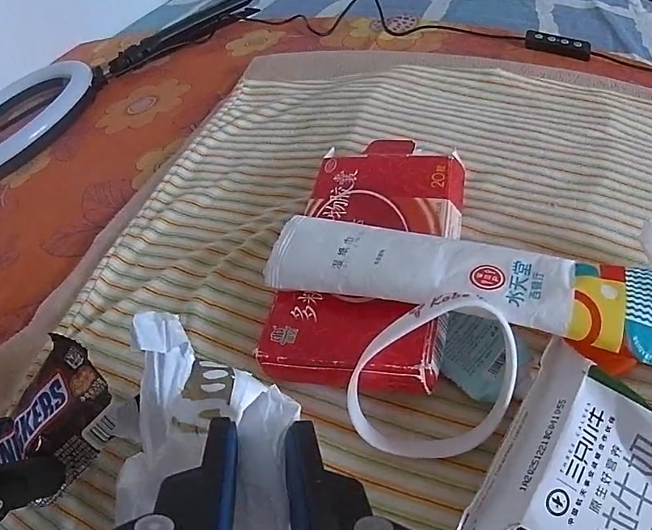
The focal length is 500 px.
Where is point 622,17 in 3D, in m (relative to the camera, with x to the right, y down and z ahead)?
(0.434, -0.354, 0.554)

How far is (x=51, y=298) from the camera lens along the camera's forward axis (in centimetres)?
29.0

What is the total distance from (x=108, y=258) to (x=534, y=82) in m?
0.342

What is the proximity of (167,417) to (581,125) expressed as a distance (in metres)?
0.329

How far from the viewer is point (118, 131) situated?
1.501 ft

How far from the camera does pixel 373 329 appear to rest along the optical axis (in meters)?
0.206

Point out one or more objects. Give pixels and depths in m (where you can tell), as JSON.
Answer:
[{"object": "white plastic bag", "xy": [249, 467], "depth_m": 0.117}, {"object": "wrapper", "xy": [51, 411], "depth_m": 0.176}, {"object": "white wet-wipe pack", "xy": [418, 265], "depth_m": 0.205}, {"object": "white paper band", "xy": [434, 387]}, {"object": "green-white milk carton", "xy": [646, 509], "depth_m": 0.136}, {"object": "red flat box", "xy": [346, 336], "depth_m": 0.208}]

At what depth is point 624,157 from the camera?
289 mm

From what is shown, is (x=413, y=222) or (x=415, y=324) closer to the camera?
(x=415, y=324)

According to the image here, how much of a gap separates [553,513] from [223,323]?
0.177 m

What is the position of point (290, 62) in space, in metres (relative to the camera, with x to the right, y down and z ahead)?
(-0.030, -0.194, 0.449)

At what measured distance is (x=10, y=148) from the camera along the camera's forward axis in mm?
448

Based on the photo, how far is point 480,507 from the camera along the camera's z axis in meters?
0.153

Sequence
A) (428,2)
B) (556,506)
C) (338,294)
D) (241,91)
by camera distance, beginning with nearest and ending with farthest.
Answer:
(556,506) < (338,294) < (241,91) < (428,2)

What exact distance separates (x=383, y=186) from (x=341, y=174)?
28mm

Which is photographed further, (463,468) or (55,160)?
(55,160)

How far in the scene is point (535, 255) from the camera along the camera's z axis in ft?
0.647

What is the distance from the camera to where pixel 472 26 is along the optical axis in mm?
493
